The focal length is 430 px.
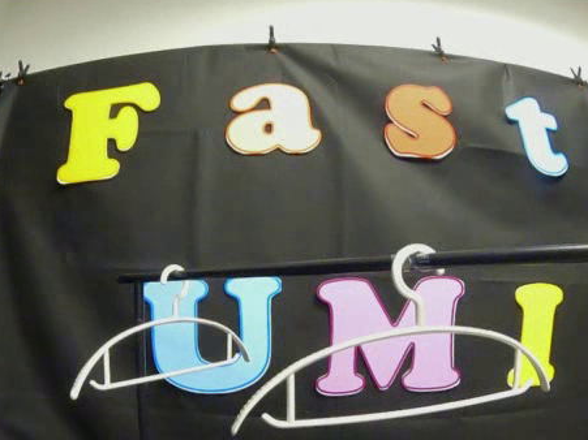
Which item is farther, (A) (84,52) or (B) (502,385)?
(A) (84,52)

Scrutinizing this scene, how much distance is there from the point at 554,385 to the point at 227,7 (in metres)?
1.637

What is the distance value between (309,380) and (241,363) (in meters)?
0.172

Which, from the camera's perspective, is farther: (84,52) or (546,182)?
(84,52)

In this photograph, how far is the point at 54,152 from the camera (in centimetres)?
105.3

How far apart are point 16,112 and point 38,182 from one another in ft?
1.054

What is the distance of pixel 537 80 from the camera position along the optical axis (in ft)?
3.326

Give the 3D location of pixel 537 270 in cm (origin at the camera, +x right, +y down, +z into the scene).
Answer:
(66.1, 11.7, 98.0)

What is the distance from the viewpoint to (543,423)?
846mm

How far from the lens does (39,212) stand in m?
1.020

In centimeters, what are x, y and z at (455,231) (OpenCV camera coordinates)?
(39.6, 1.7, 97.0)

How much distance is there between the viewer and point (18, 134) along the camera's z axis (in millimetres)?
1068

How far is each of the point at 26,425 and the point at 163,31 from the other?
1474 millimetres

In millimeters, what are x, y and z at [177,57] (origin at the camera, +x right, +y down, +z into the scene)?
(-316, -562, 1126)

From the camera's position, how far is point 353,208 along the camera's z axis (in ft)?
3.351

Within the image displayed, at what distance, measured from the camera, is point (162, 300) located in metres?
0.952

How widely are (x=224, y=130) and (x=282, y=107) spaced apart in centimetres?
17.0

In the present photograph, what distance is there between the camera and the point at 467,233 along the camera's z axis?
966 mm

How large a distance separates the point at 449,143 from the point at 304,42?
54.4 cm

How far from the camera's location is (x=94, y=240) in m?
1.006

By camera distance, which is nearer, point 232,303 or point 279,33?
point 232,303
